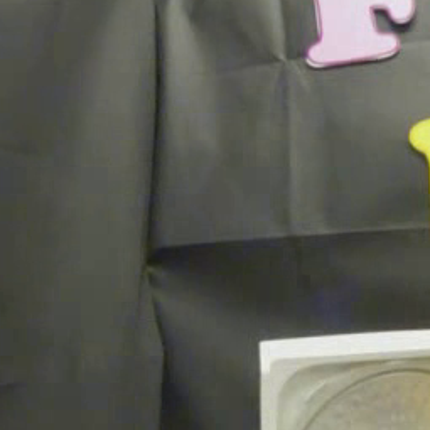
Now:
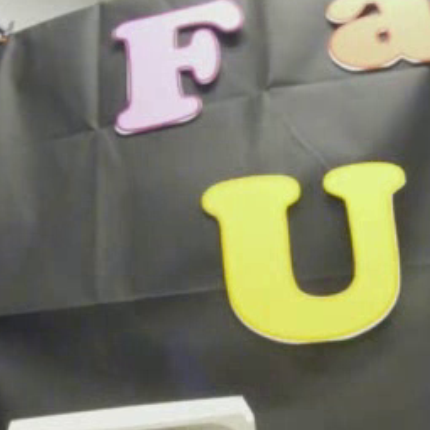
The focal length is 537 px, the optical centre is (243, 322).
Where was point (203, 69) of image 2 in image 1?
[398, 9]
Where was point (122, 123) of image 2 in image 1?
[313, 57]
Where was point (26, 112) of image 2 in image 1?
[202, 42]
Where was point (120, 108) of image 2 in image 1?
[310, 42]
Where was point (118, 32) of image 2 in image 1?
out of view
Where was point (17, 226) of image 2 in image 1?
[200, 156]
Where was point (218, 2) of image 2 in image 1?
out of view
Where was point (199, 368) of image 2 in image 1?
[396, 310]
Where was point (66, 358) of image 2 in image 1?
[251, 295]
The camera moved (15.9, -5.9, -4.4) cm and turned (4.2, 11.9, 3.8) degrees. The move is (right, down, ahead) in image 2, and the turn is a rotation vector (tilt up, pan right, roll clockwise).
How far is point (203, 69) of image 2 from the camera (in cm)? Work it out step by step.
Match in image 1: (398, 9)
Lens distortion: too large to triangulate
Estimated depth ≈ 101.3 cm
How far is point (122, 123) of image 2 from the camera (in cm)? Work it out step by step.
Match in image 1: (313, 57)
Lens distortion: too large to triangulate
Estimated depth ≈ 105.2 cm
